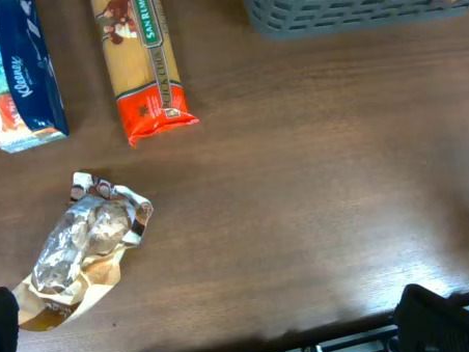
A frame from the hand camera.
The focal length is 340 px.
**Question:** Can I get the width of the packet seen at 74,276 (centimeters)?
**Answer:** roughly 8.9 centimeters

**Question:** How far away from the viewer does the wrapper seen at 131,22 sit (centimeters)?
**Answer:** roughly 40.4 centimeters

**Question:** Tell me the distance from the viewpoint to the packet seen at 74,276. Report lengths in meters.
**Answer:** roughly 0.358 meters

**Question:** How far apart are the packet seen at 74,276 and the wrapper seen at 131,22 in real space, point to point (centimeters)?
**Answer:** roughly 30.2 centimeters

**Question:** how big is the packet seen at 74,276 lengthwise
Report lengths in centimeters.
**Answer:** roughly 18.0 centimeters

